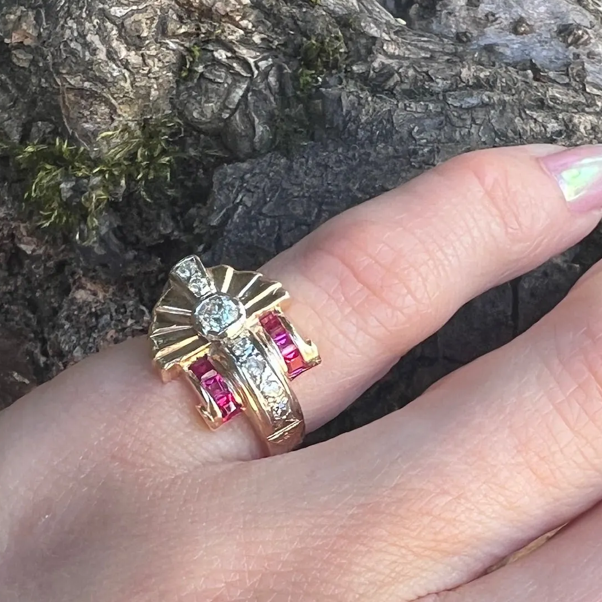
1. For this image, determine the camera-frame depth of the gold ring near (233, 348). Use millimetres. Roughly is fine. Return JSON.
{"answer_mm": 174}
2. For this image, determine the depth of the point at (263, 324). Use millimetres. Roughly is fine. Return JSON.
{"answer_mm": 175}
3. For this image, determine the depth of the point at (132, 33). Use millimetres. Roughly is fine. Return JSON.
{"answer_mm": 199}
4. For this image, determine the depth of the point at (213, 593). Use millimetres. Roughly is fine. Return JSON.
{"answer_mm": 170}
